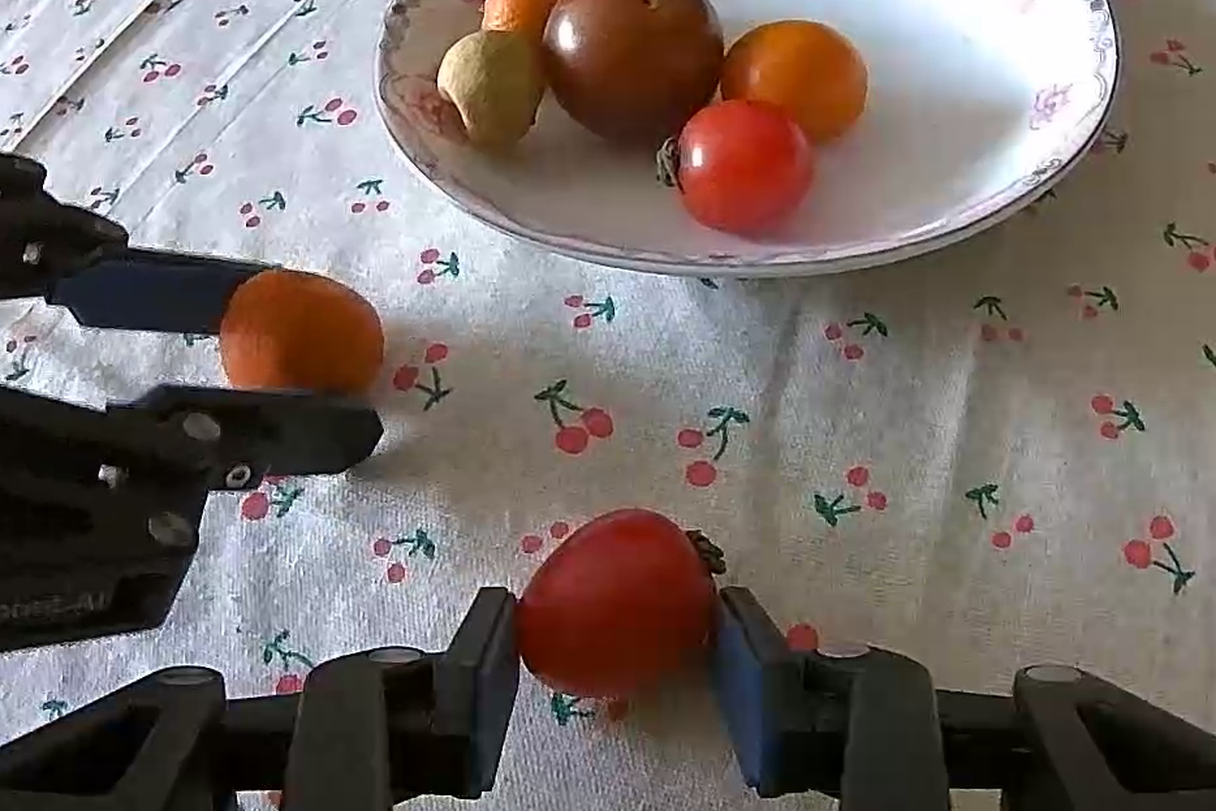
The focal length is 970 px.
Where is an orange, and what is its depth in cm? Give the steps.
Location: (800, 69)
Edges: (736, 41), (864, 106)
Size in the image = √((864 - 736)² + (106 - 41)²) = 144 px
True size ≈ 3.3 cm
Depth = focal length · true size / size in the image = 970 · 3.3 / 144 = 22.2 cm
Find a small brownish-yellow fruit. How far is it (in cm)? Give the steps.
Location: (488, 74)
Edges: (442, 90), (543, 90)
Size in the image = 543 - 442 = 101 px
True size ≈ 2.3 cm
Depth = focal length · true size / size in the image = 970 · 2.3 / 101 = 22.1 cm
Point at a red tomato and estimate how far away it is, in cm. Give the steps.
Location: (619, 603)
Edges: (570, 536), (657, 678)
Size in the image = √((657 - 570)² + (678 - 536)²) = 167 px
True size ≈ 2.5 cm
Depth = focal length · true size / size in the image = 970 · 2.5 / 167 = 14.5 cm
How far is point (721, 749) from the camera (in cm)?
16.0
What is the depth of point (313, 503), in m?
0.198
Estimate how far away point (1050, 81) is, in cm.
21.0
